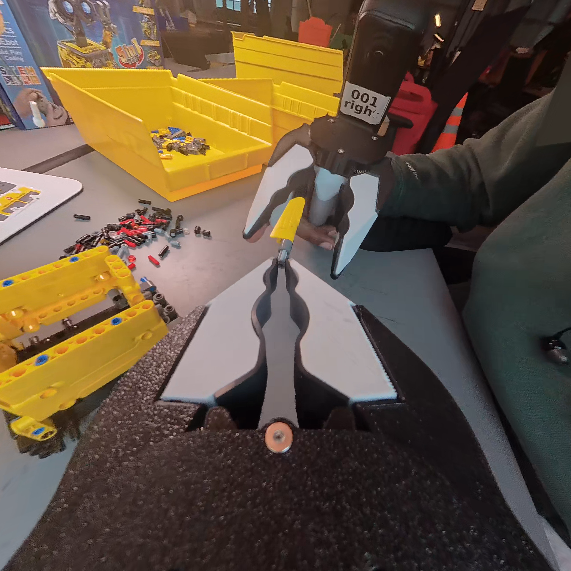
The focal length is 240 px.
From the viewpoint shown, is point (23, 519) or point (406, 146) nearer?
point (23, 519)

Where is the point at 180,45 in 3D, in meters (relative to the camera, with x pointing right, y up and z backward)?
(-0.345, 0.787, -0.787)

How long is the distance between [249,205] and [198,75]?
2.091ft

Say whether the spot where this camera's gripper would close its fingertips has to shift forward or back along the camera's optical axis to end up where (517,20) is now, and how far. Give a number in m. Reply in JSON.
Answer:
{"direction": "forward", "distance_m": 0.641}

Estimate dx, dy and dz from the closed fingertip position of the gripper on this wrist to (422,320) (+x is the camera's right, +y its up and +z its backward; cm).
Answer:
(14.3, -5.1, -9.9)

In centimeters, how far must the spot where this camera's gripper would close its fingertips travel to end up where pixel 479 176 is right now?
30.9

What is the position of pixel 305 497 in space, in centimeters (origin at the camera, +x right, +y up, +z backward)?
(0.4, -3.9, -4.4)

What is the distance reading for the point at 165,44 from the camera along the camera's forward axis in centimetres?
76.2

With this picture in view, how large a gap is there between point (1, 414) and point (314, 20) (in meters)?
3.40

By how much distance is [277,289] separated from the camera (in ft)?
0.84

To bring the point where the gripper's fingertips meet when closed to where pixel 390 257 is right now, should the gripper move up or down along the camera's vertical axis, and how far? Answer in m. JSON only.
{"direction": "up", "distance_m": 0.023}

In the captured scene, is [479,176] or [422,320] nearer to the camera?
[422,320]

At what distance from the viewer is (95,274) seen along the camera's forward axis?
0.545 ft

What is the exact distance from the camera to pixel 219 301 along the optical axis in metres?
0.10

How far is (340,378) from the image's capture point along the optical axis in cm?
6.9

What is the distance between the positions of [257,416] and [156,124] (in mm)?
604

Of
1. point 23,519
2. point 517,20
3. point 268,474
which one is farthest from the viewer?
point 517,20

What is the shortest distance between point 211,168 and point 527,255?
1.195 feet

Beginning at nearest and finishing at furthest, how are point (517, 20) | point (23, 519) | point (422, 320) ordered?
point (23, 519) < point (422, 320) < point (517, 20)

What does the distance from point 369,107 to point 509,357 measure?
9.27 inches

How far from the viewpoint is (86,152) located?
416mm

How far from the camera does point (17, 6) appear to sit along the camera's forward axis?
36.9cm

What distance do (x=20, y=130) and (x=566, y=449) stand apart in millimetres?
818

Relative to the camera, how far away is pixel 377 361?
74 mm

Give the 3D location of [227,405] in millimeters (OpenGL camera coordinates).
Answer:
(-16, -33, -65)

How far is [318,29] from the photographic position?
7.492ft

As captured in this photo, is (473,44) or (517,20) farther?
(473,44)
